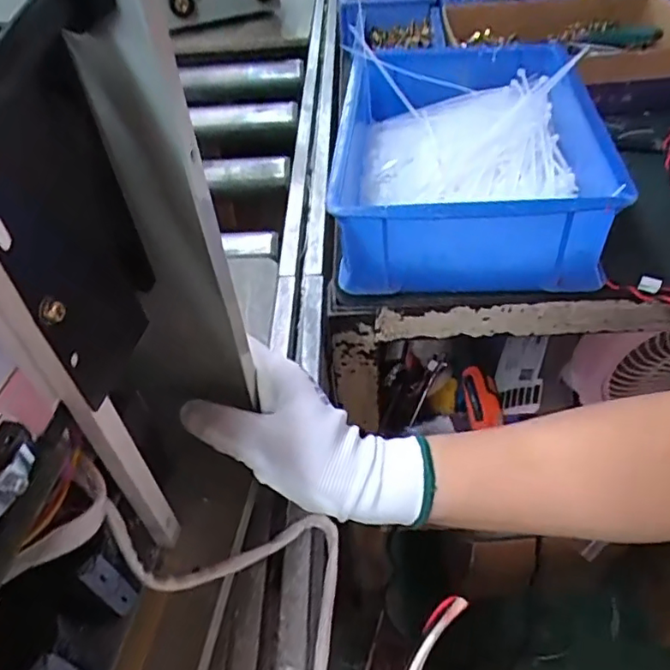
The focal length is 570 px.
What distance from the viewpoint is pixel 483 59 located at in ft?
2.001

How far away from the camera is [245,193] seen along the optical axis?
2.209ft

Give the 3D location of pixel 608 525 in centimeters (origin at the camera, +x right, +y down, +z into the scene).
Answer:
(15.3, 10.6, 31.7)

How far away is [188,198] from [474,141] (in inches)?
13.82

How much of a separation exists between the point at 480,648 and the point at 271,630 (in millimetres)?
775

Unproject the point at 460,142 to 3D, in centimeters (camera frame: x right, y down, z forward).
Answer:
(11.4, -17.4, 51.4)

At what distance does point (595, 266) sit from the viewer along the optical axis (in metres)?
0.413

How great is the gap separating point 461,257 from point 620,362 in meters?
0.366

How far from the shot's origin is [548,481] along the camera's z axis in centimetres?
31.5

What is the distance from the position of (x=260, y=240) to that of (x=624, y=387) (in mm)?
470

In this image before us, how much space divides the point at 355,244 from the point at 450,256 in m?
0.070

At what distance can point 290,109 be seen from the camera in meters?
0.771

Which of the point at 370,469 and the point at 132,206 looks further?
the point at 370,469

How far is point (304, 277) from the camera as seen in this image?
0.505m

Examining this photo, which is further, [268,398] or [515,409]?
[515,409]

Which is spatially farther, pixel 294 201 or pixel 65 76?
pixel 294 201

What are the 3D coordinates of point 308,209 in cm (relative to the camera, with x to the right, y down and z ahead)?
(-2.8, -13.0, 58.7)

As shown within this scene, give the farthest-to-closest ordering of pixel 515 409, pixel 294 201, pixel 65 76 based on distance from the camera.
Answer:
pixel 515 409, pixel 294 201, pixel 65 76

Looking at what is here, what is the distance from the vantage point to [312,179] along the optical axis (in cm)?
62.9

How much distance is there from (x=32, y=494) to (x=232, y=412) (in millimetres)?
124

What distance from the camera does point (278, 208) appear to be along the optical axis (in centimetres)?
68.0

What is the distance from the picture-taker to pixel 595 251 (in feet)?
1.321

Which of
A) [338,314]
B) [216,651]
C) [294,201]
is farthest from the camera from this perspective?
[294,201]
